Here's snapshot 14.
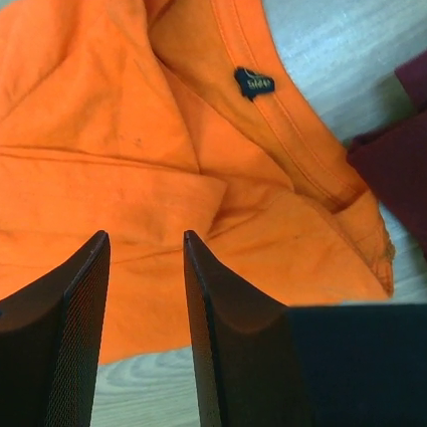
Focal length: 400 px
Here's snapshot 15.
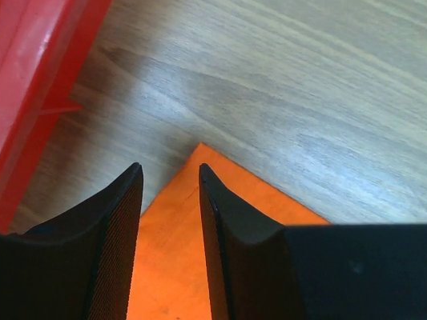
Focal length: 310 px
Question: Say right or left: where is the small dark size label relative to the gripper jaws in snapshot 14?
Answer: right

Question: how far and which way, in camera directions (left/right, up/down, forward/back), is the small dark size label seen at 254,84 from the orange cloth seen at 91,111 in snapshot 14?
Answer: right by 0.082 m, up by 0.011 m, back by 0.009 m

